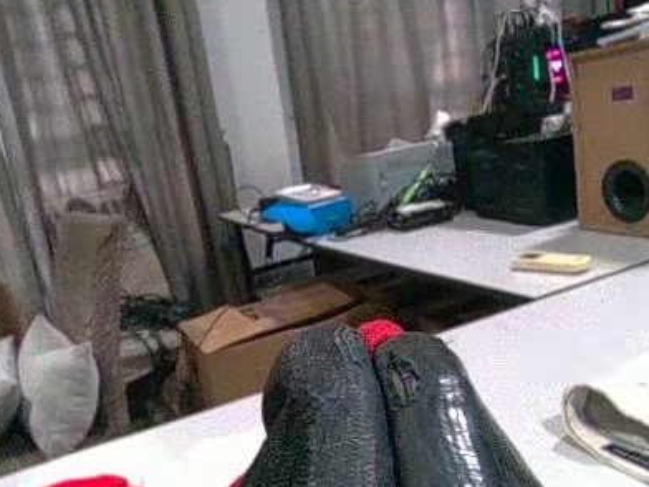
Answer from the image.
(1) Does the gap between the lens and the spot at pixel <636, 116> exceed 2000 millimeters? Write 1 for yes and 0 for no.
Solution: 0
(2) the depth at the spot at pixel <643, 65>? Roughly is fine.
Solution: 1106 millimeters.
(3) Work out which of the spot at pixel <600, 375> and the spot at pixel <101, 418> is closer to the camera.
Solution: The spot at pixel <600, 375>.
(4) Depth reading at the spot at pixel <365, 353>? Roughly is fine.
Solution: 87 millimeters.
